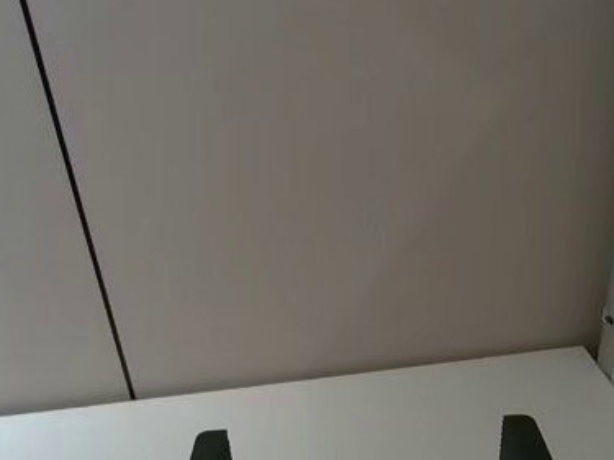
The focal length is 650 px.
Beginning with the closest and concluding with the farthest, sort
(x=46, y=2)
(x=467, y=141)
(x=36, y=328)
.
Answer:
1. (x=46, y=2)
2. (x=467, y=141)
3. (x=36, y=328)

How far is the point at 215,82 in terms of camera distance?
0.47 meters

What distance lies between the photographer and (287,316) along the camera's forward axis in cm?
55.7

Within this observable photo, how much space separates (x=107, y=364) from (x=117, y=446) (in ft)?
0.25

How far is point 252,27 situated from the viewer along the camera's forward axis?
45.3 centimetres

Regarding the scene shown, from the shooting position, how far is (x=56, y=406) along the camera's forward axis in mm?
584

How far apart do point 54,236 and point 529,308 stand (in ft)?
1.32

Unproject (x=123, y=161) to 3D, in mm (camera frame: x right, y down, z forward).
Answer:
(-135, -50, 490)

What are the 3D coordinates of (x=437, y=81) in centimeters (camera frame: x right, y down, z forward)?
(9.6, -10.8, 47.2)

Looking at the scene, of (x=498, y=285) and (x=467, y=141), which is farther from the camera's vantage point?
(x=498, y=285)

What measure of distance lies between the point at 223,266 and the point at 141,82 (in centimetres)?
15.5

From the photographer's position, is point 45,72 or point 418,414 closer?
point 45,72

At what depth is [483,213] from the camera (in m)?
0.52

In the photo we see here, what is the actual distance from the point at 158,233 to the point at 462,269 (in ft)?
0.83

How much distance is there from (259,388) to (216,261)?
0.420 ft

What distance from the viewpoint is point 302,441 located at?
1.679ft

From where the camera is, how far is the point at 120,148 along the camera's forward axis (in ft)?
1.59

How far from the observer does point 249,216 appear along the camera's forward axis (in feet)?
1.69

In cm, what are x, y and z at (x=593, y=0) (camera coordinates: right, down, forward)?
(20.1, -16.0, 45.0)

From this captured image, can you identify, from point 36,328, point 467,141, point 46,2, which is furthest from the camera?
point 36,328

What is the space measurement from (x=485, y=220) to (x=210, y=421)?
285mm

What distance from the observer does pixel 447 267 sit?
0.54 m

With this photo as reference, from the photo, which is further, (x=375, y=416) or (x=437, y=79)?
(x=375, y=416)
